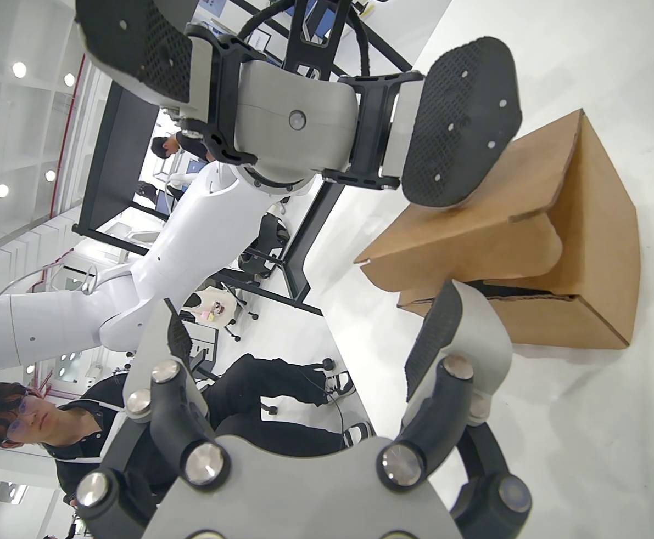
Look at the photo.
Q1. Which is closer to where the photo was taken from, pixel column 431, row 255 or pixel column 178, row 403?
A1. pixel column 178, row 403

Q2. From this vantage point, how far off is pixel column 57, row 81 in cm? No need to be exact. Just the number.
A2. 296

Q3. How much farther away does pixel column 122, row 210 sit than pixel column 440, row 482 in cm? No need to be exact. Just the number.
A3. 61

